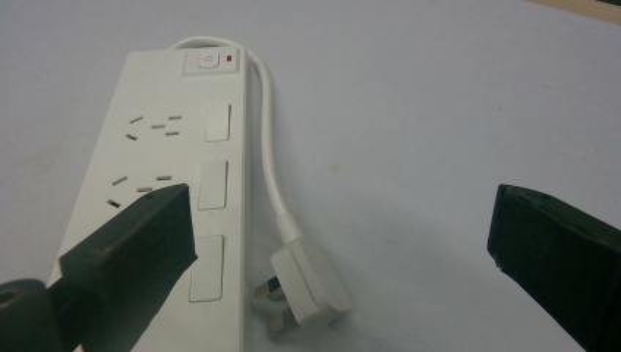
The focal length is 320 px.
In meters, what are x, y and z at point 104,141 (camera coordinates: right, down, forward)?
(-0.119, -0.020, 0.184)

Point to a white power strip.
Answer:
(167, 182)

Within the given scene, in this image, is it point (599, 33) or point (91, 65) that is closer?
point (91, 65)

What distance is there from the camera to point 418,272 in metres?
0.17

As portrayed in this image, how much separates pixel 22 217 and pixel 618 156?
1.229 feet

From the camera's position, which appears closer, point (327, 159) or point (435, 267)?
point (435, 267)

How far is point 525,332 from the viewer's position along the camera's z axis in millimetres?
151

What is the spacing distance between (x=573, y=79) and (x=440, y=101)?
0.381 feet

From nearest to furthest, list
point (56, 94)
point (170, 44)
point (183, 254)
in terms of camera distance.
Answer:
point (183, 254) < point (56, 94) < point (170, 44)

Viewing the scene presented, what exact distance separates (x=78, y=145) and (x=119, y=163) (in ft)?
0.21

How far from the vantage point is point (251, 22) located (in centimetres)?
29.4

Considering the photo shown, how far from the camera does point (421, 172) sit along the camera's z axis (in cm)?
20.2

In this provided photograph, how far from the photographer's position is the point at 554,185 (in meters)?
0.20

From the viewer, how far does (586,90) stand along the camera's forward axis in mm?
247

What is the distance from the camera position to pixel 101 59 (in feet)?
0.86

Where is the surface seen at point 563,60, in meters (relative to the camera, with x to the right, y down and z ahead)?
(0.213, -0.096, 0.266)

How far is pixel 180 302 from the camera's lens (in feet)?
0.44

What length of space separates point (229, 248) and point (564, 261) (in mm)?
123
